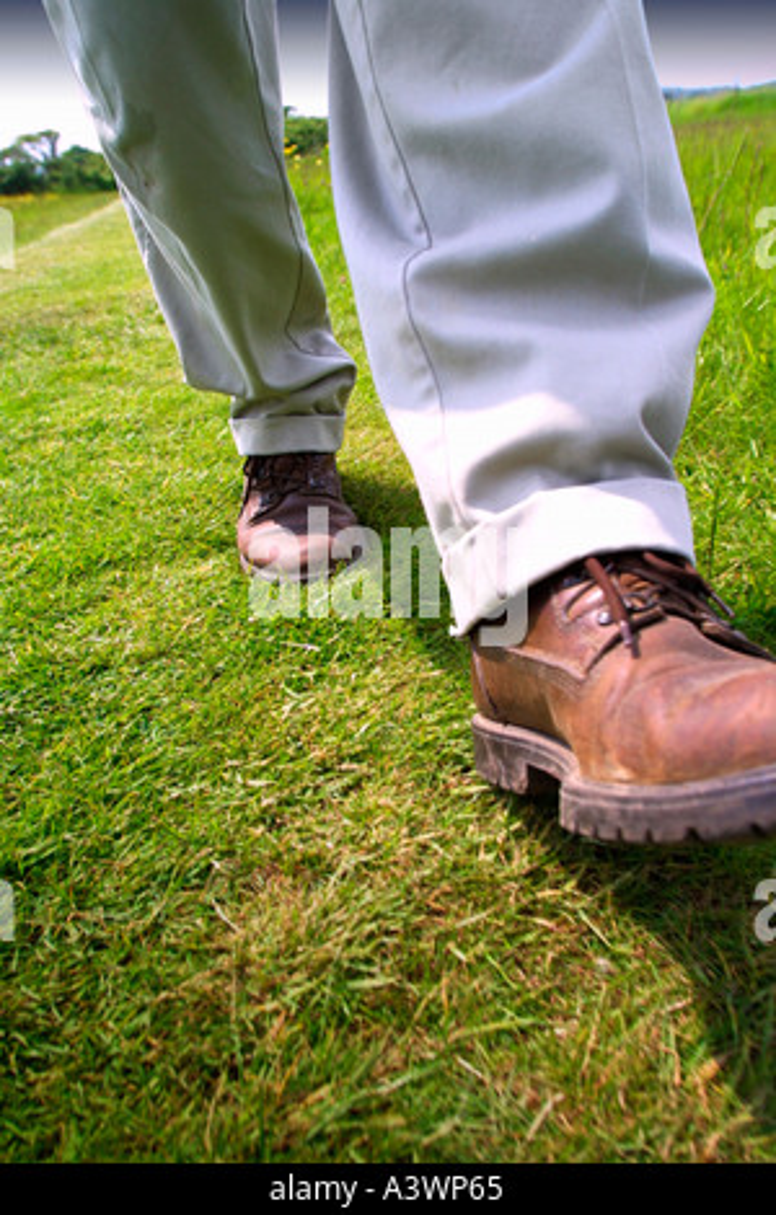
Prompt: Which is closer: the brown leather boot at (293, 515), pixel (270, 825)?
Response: pixel (270, 825)

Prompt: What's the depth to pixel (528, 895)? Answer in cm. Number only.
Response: 62.5

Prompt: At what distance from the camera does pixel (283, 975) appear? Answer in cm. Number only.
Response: 59.7

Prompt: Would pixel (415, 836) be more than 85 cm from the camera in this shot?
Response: no

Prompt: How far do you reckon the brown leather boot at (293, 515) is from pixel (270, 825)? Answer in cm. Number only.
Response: 36.4

